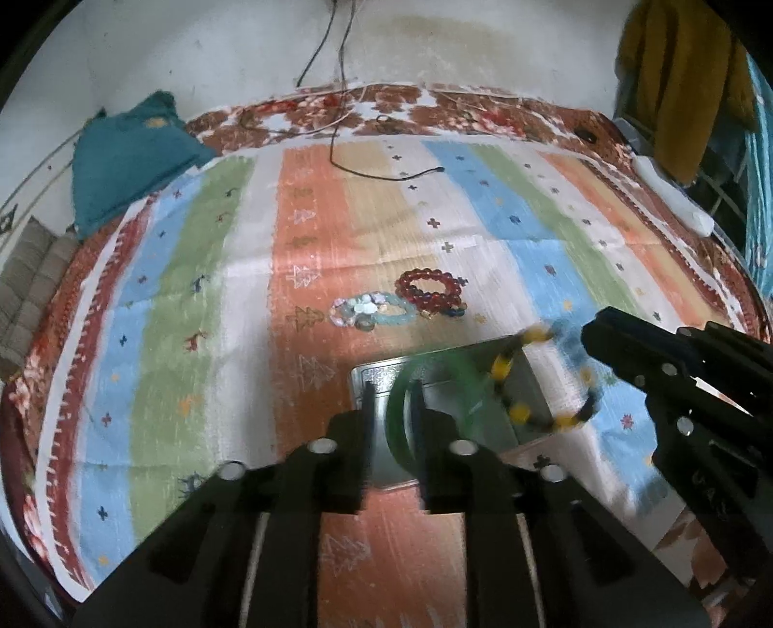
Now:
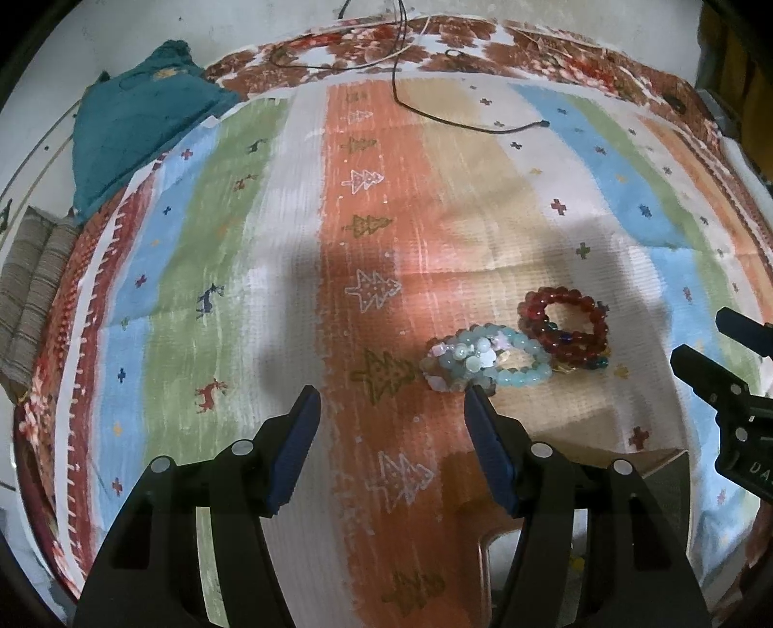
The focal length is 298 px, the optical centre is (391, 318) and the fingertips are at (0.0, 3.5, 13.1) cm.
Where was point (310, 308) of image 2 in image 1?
[264, 286]
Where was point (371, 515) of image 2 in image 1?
[292, 393]
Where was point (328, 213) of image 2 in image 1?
[278, 235]
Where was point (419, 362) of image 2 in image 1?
[328, 311]
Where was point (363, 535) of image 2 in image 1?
[286, 406]
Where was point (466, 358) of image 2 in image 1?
[355, 307]
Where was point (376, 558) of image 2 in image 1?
[294, 424]
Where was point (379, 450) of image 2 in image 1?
[299, 354]
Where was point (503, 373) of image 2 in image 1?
[381, 317]
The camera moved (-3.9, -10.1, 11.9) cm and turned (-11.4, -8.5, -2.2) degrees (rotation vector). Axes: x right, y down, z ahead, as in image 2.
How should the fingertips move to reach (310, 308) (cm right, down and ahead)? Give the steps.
Match in image 1: (264, 286)
Lens distortion: small
Corrected for the turn = (264, 286) rotated by (11.4, 8.5, 2.2) degrees = (312, 223)
Shift in y = 223 − 308 = -85 px
Pixels from centre = 223 − 318 = -95 px
Depth = (focal length × move down − pixels from centre × move ahead) / shift = (298 × (-10.1) − (-95) × 11.9) / (-85) = (-3009.8 − (-1130.5)) / (-85) = -1879.3 / (-85) = 22.1 cm
Right of the camera ≈ -6.2 cm
Down from the camera ≈ -0.7 cm
Offset = (right, down, depth) − fingertips = (-6.2, -0.7, 22.1) − (0.0, 3.5, 13.1) = (-6.2, -4.2, 9.0) cm
Is that point where the fingertips would close? no
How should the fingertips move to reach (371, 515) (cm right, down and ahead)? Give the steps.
Match in image 1: (292, 393)
Lens distortion: too large to triangulate
Estimated depth ≈ 14.9 cm
Right of the camera ≈ -1.2 cm
Down from the camera ≈ 11.8 cm
Offset = (right, down, depth) − fingertips = (-1.2, 11.8, 14.9) − (0.0, 3.5, 13.1) = (-1.2, 8.3, 1.8) cm
Is that point where the fingertips would close? no
